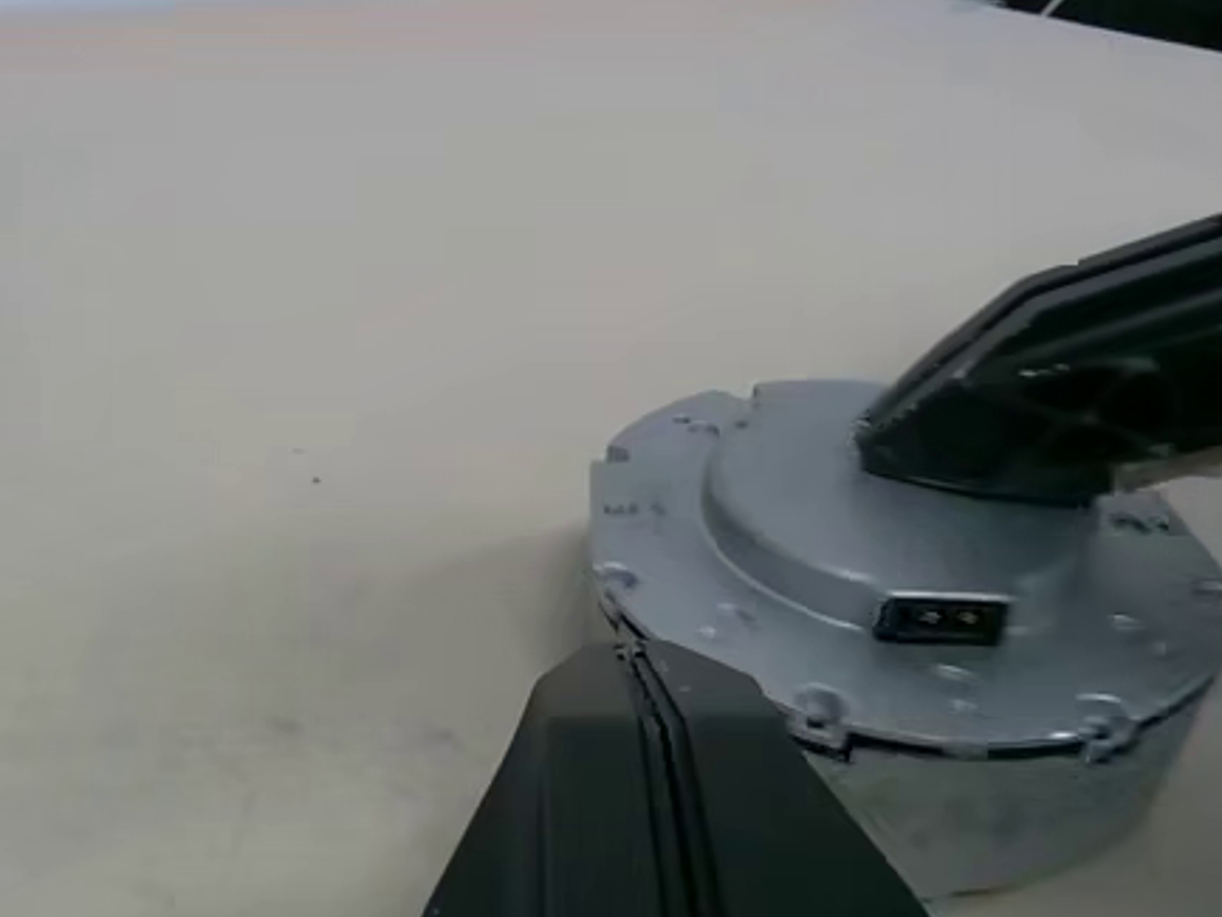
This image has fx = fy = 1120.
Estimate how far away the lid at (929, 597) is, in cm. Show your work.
True size ≈ 8.6 cm
Edge pixels: (593, 468), (1191, 698)
Apparent size = √((1191 - 593)² + (698 - 468)²) = 641 px
Distance = focal length × true size / apparent size = 1120 × 8.6 / 641 = 15.0 cm
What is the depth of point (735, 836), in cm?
6.7
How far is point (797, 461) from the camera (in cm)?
16.0
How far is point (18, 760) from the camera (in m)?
0.167
